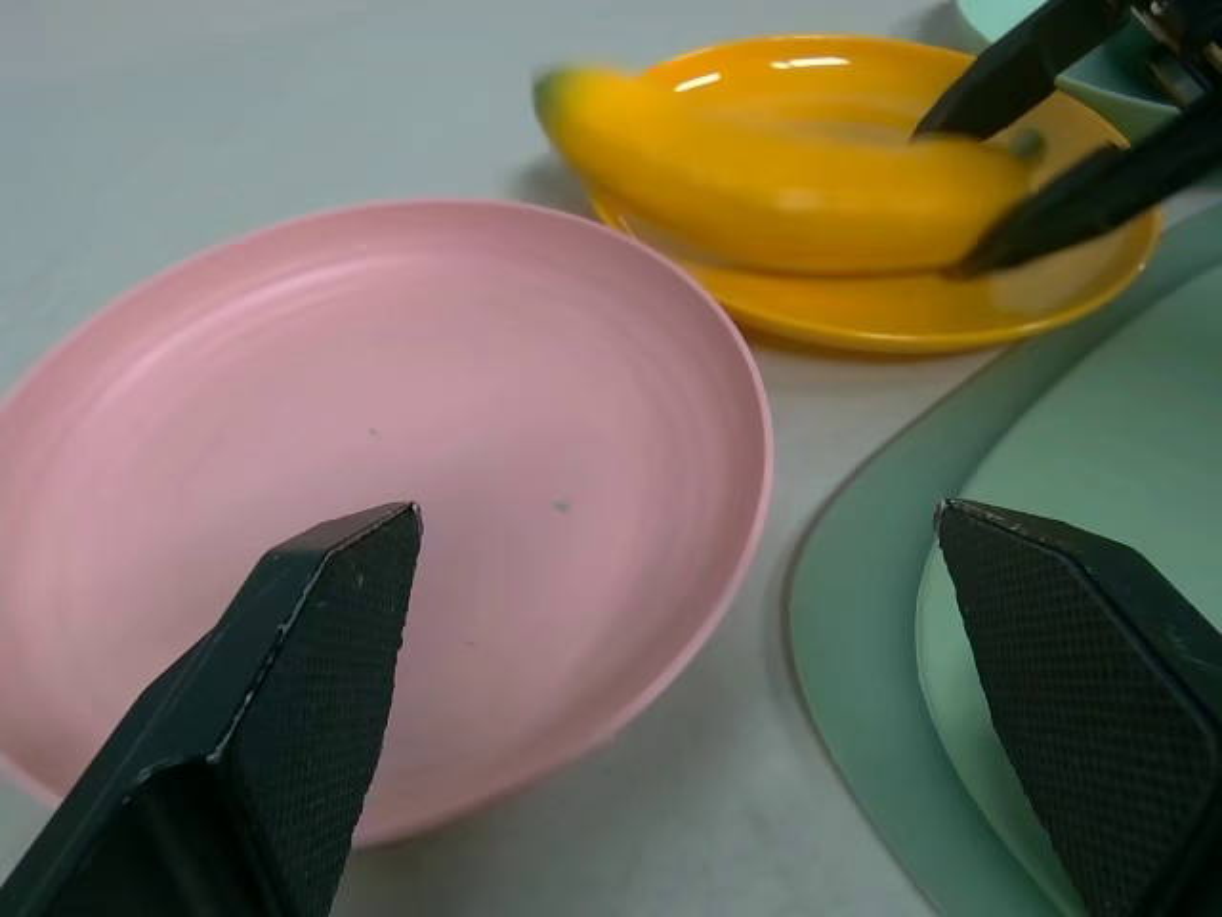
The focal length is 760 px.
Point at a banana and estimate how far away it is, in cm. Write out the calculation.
Pixel: (829, 199)
Edges: (553, 143), (984, 228)
Apparent size = √((984 - 553)² + (228 - 143)²) = 439 px
Physical size ≈ 14.2 cm
Depth = focal length · physical size / apparent size = 760 · 14.2 / 439 = 24.6 cm
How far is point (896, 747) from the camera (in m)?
0.15
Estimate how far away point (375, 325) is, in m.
0.24
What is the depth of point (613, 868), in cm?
14.3
